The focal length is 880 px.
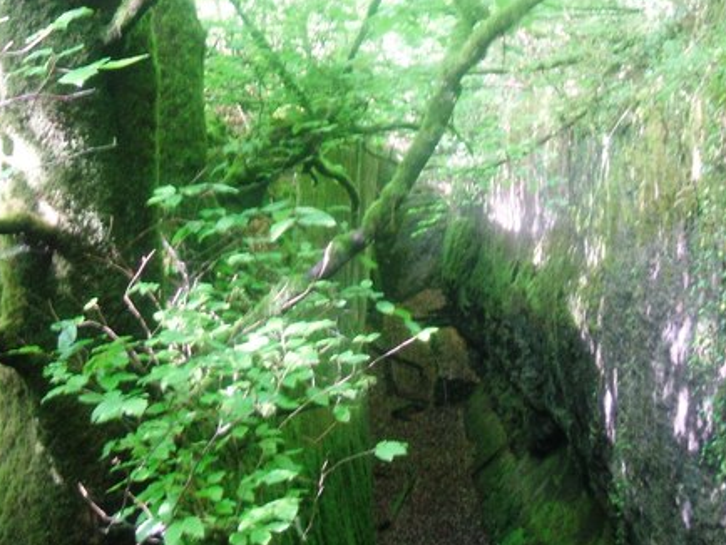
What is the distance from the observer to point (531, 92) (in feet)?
32.3

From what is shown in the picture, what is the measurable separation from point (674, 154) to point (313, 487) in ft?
15.0

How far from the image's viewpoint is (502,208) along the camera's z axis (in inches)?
540

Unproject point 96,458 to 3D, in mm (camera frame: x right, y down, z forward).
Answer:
(-1440, 1007, 4702)

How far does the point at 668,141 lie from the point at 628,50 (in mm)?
1013

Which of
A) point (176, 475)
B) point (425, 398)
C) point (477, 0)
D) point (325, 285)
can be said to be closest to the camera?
point (176, 475)

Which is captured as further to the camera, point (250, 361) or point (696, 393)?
point (696, 393)

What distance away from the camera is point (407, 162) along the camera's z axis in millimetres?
5422

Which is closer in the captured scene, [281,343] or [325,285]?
[281,343]

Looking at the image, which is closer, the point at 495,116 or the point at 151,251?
the point at 151,251

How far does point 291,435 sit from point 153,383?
144 inches

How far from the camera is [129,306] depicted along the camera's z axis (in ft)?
14.5

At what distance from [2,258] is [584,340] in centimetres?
592

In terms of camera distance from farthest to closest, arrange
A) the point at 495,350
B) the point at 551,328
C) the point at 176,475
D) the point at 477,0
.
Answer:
the point at 495,350
the point at 551,328
the point at 477,0
the point at 176,475

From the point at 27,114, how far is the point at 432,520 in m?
10.6

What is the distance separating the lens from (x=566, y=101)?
28.1ft

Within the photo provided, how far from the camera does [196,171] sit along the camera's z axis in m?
6.59

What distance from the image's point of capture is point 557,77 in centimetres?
830

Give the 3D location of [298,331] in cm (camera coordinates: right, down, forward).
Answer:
(-27, 25, 361)

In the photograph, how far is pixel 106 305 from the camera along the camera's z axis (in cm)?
467

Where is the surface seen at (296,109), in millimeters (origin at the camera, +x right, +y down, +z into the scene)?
(-513, -1265, 6882)

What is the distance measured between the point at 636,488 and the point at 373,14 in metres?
4.46

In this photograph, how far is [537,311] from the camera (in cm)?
1082
